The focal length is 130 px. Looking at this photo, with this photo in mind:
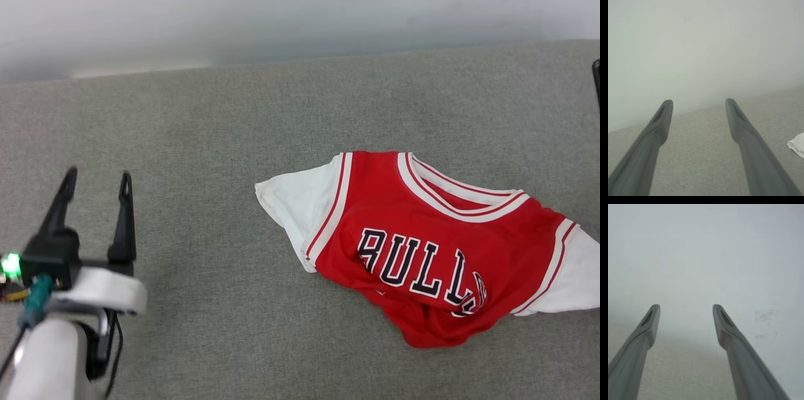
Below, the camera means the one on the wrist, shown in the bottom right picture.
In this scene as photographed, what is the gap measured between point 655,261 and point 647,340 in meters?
0.46

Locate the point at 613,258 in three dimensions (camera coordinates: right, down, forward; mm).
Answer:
(-364, -175, 469)

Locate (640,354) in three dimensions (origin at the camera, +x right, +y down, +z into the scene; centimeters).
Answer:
(-3.6, 2.9, 6.9)

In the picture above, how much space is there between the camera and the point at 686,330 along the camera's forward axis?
57.9cm

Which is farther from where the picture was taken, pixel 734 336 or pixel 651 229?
pixel 651 229

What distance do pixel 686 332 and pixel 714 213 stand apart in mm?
462

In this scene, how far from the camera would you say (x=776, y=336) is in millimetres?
583

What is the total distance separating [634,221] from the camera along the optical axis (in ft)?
1.40

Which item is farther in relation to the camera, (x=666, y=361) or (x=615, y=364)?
(x=666, y=361)

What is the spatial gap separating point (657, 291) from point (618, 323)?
0.867 ft

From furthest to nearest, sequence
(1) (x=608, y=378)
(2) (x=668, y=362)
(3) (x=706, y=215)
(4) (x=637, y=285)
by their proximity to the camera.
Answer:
1. (4) (x=637, y=285)
2. (3) (x=706, y=215)
3. (2) (x=668, y=362)
4. (1) (x=608, y=378)

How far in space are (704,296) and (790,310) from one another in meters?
0.33

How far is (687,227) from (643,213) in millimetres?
162

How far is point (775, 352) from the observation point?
611 millimetres

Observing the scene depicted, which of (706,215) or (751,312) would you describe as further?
(751,312)

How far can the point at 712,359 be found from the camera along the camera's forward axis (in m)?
0.41

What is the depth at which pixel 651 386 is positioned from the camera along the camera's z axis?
0.26 m

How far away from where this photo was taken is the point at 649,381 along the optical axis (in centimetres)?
26.4

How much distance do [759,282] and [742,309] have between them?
0.12 meters

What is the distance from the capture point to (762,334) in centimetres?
57.9

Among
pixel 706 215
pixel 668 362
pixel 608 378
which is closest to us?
pixel 608 378

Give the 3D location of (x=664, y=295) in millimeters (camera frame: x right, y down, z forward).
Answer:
(-171, -25, 523)

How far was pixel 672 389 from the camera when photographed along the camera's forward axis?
0.27 meters
